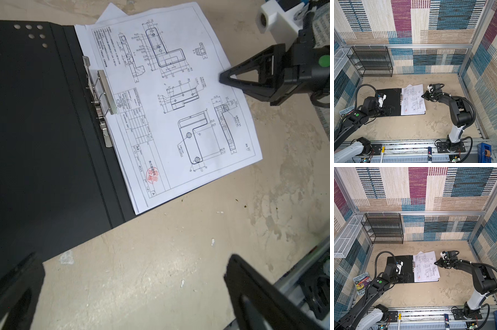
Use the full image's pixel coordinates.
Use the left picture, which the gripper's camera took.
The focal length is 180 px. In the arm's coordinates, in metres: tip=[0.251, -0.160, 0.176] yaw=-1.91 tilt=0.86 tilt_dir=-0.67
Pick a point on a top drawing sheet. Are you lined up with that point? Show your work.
Top drawing sheet: at (175, 94)
Going straight down, the gripper lands at: (94, 243)
Gap right in the image ≈ 0.124 m
Gap up in the image ≈ 0.228 m
Image right, in the arm's axes = (cos(yaw), sin(yaw)) = (cos(-1.91), sin(-1.91)) = (-0.333, -0.943)
Image up, in the arm's axes = (-sin(yaw), cos(yaw)) = (0.943, -0.333)
Move = gap right × image right + gap up × image up = 0.124 × (-0.333, -0.943) + 0.228 × (0.943, -0.333) = (0.174, -0.193) m
Goal = tip + move = (0.251, -0.160) + (0.174, -0.193) = (0.425, -0.353) m
Length of the move = √(0.174² + (-0.193)²) = 0.260 m
Lined up (within 0.02 m)? 0.260 ≥ 0.02, so no
